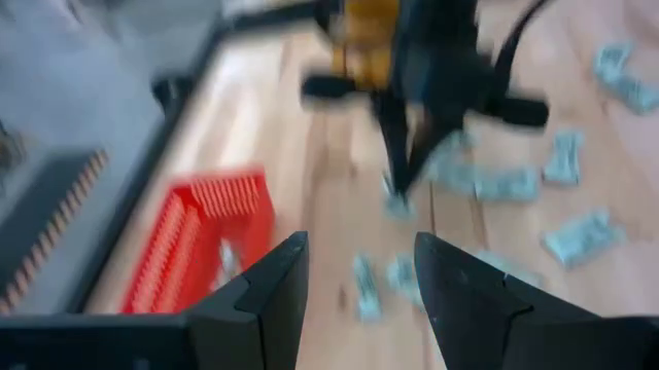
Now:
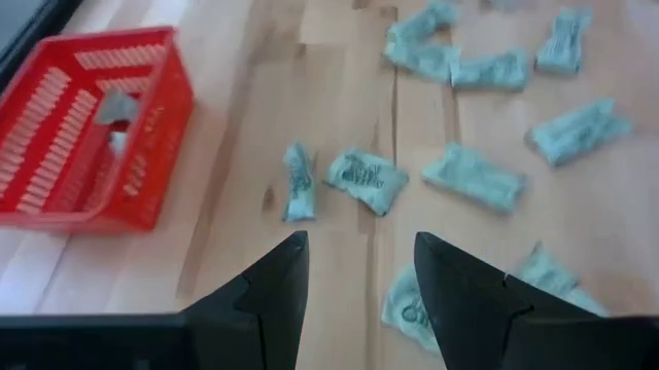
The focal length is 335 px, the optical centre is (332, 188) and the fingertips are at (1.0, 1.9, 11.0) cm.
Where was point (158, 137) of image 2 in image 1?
[252, 251]
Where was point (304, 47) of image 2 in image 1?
[355, 168]
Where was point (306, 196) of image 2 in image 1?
[373, 300]
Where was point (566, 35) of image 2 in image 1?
[565, 153]
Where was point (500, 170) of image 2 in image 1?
[521, 270]
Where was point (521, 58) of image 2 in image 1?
[531, 174]
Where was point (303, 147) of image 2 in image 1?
[365, 258]
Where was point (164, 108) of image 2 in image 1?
[255, 227]
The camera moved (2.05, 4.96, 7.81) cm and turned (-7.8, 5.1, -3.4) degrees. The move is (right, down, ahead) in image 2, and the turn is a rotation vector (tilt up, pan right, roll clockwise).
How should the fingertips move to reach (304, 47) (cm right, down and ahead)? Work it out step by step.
In image 1: (355, 168)
Lens distortion: small
With the camera's turn undone = (355, 168) rotated by (7.8, -5.1, 3.4) degrees = (328, 122)
Disparity in y = 122 − 47 = 75 px
Pixels from centre = 122 − 188 = -66 px
Depth = (focal length × move down − pixels from centre × move ahead) ÷ disparity = (335 × 4.96 − (-66) × 7.81) ÷ 75 = (1661.6 − (-515.46)) ÷ 75 = 2177.06 ÷ 75 = 29.0 cm
Right of the camera = (x − centre x) × depth ÷ focal length = (304 − 332) × 29.0 ÷ 335 = -2.4 cm
Down from the camera = (y − centre y) × depth ÷ focal length = (47 − 188) × 29.0 ÷ 335 = -12.2 cm
From the fingertips = (right, down, depth) − fingertips = (-2.4, -12.2, 29.0) − (1.0, 1.9, 11.0) = (-3.4, -14.1, 18.0) cm
Between the fingers? no
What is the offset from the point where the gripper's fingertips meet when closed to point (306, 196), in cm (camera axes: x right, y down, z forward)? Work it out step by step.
In image 1: (373, 300)
Lens distortion: small
With the camera's turn undone = (373, 300) rotated by (7.8, -5.1, 3.4) degrees = (337, 252)
Disparity in y = 252 − 196 = 56 px
Pixels from centre = 252 − 188 = 64 px
Depth = (focal length × move down − pixels from centre × move ahead) ÷ disparity = (335 × 4.96 − 64 × 7.81) ÷ 56 = (1661.6 − 499.84) ÷ 56 = 1161.76 ÷ 56 = 20.7 cm
Right of the camera = (x − centre x) × depth ÷ focal length = (306 − 332) × 20.7 ÷ 335 = -1.6 cm
Down from the camera = (y − centre y) × depth ÷ focal length = (196 − 188) × 20.7 ÷ 335 = 0.5 cm
From the fingertips = (right, down, depth) − fingertips = (-1.6, 0.5, 20.7) − (1.0, 1.9, 11.0) = (-2.6, -1.4, 9.7) cm
Between the fingers? no
